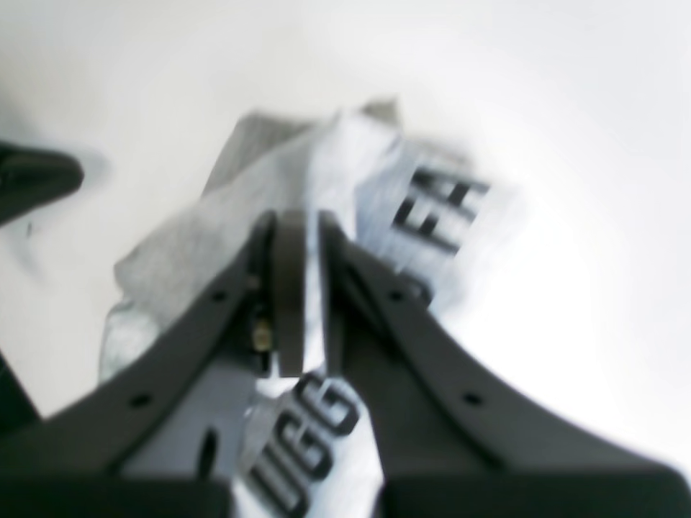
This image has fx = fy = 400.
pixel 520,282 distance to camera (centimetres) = 23
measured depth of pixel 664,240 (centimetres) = 22
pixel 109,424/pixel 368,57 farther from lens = pixel 368,57
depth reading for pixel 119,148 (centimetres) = 31
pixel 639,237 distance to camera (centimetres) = 22
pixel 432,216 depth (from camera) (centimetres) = 19
